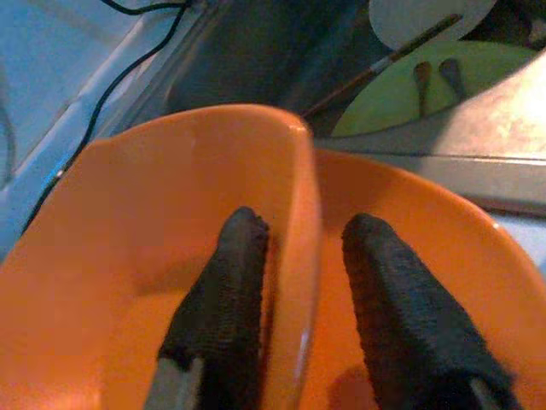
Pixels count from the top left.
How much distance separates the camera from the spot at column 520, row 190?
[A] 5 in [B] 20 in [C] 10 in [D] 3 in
A
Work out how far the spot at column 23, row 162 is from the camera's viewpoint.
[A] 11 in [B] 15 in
B
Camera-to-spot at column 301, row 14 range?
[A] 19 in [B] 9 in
A
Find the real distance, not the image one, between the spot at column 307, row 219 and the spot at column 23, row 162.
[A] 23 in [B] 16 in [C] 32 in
B
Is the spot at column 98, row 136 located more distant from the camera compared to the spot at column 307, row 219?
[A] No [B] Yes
B
